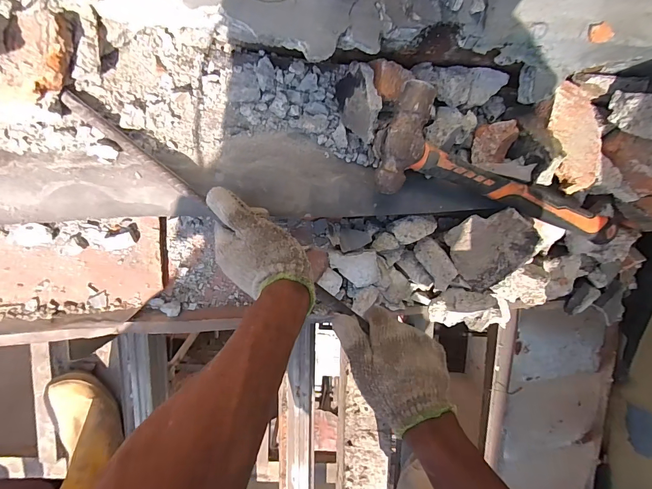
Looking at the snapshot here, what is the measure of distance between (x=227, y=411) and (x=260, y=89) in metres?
0.330

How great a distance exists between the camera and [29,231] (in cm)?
37.3

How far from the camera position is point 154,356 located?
50.8 cm

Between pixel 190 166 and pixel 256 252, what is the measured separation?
5.00 inches

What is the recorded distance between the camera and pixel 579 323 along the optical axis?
2.375 ft

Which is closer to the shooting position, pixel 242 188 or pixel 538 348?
pixel 242 188

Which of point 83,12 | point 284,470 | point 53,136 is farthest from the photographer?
point 284,470

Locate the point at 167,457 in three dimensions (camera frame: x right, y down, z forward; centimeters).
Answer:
(-9.0, 12.0, 20.3)

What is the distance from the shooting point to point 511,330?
2.354 feet

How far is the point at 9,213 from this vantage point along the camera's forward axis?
350mm

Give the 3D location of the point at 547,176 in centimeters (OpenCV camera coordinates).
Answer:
(28.7, -8.9, 46.5)

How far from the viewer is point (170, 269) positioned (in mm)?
448

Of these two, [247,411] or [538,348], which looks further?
[538,348]

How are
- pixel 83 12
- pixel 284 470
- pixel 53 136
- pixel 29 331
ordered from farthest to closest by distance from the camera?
pixel 284 470 > pixel 29 331 > pixel 53 136 > pixel 83 12

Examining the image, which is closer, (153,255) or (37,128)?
(37,128)

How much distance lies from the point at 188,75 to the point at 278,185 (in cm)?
14.8

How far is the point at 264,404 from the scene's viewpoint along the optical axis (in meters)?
0.273

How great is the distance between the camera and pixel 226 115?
0.400 meters

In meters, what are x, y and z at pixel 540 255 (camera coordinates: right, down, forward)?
(0.350, 0.018, 0.584)

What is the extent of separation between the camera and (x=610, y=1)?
1.191 feet

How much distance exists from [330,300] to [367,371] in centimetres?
8.4

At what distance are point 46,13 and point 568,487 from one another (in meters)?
1.216

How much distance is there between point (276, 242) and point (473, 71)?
0.317m
